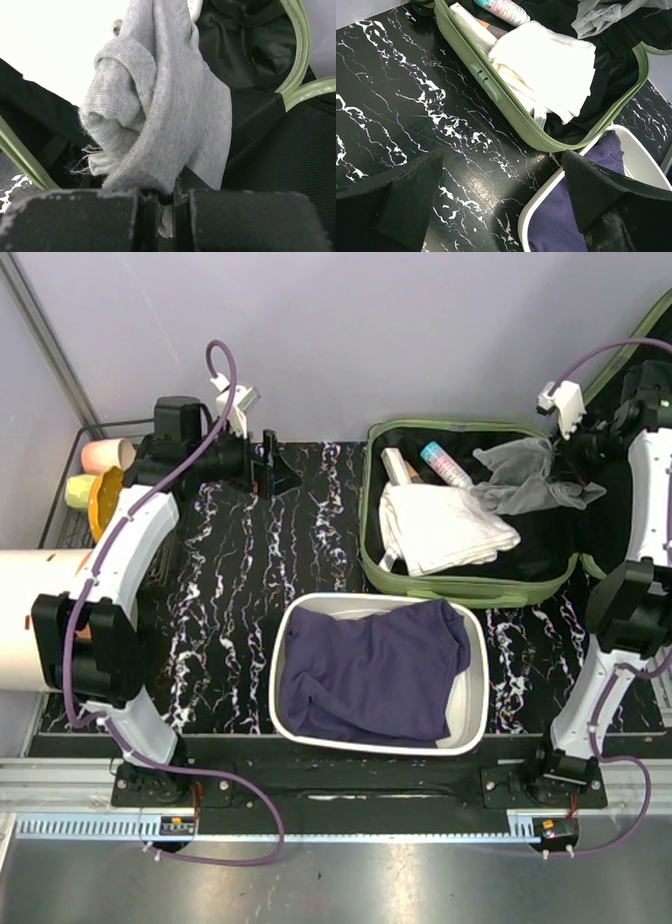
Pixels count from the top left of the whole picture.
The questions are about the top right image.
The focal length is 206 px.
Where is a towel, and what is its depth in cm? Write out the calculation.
Position in the image: (546, 63)
Edge pixels: (489, 51), (590, 92)
Apparent size = √((590 − 489)² + (92 − 51)²) = 109 px
True size ≈ 22.9 cm
Depth = focal length × true size / apparent size = 206 × 22.9 / 109 = 43.3 cm
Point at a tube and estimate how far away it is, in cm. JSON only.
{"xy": [504, 9], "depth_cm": 46.3}
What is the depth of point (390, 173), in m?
0.10
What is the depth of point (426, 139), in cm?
38.1
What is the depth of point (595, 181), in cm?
9.6
